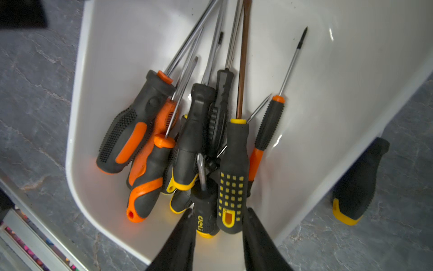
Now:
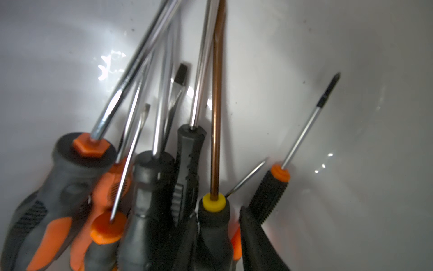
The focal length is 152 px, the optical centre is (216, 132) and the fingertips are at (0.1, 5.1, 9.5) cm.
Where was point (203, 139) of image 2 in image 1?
[232, 77]
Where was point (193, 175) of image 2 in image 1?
[225, 103]
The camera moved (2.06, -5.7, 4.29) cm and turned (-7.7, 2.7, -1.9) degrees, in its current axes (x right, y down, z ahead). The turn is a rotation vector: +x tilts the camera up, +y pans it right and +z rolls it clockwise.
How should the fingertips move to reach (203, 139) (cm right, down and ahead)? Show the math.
In image 1: (232, 77)
Lens distortion: small, but non-square pixels can throw off triangulation
Depth ≈ 8.4 cm
Right of the camera = (x - centre x) · depth / focal length = (203 - 216) · 8.4 / 152 = -0.7 cm
Down from the camera = (y - centre y) · depth / focal length = (139 - 132) · 8.4 / 152 = 0.4 cm
From the fingertips = (right, down, depth) - fingertips = (-0.7, 0.4, 8.4) - (0.1, 5.1, 9.5) = (-0.8, -4.7, -1.1) cm
Between the fingers? no
